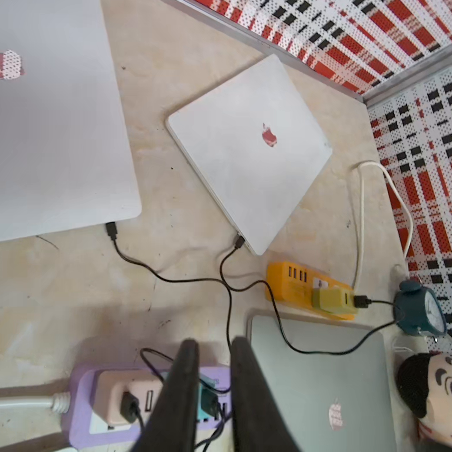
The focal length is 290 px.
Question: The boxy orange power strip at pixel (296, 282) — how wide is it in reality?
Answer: Best guess: 5.4 centimetres.

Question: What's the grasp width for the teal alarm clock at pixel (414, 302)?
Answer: Somewhere near 8.3 centimetres.

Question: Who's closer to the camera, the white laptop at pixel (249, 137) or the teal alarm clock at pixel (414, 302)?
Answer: The white laptop, by the look of it.

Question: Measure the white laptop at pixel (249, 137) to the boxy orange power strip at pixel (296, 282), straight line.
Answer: Straight line: 20.5 centimetres.

